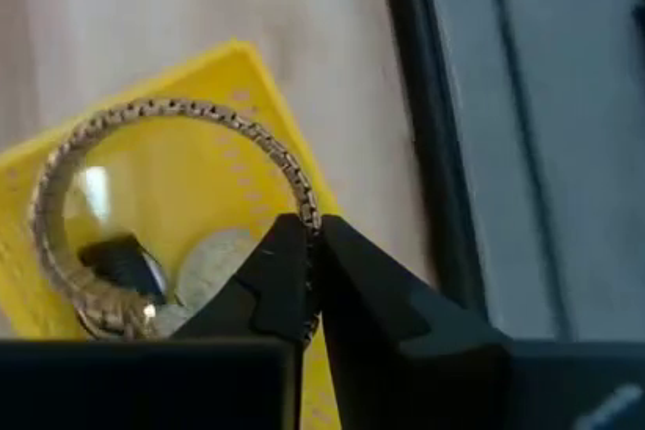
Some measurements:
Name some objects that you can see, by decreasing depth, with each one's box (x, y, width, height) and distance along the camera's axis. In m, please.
silver round coin: [176, 229, 80, 85]; 0.206 m
black plastic object: [78, 235, 88, 69]; 0.185 m

